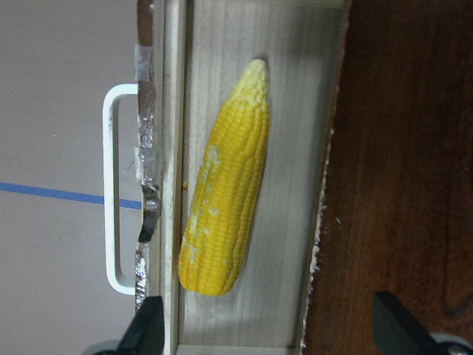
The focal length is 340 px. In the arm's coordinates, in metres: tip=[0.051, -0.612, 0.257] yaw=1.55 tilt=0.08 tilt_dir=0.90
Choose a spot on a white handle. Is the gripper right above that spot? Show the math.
White handle: pixel (111, 142)
Going straight down, the gripper lands at: (246, 230)
Error right in the image ≈ -0.105 m
Error up in the image ≈ 0.070 m
Image right, in the arm's axes = (cos(yaw), sin(yaw)) = (cos(1.55), sin(1.55)) = (0.021, 1.000)
Image up, in the arm's axes = (-sin(yaw), cos(yaw)) = (-1.000, 0.021)
Move = error right · image right + error up · image up = -0.105 · (0.021, 1.000) + 0.070 · (-1.000, 0.021) = (-0.072, -0.104) m
Goal = tip + move = (0.051, -0.612) + (-0.072, -0.104) = (-0.021, -0.716) m
Distance to move = √((-0.072)² + (-0.104)²) = 0.126 m
Lined up (within 0.02 m)? 0.126 ≥ 0.02, so no
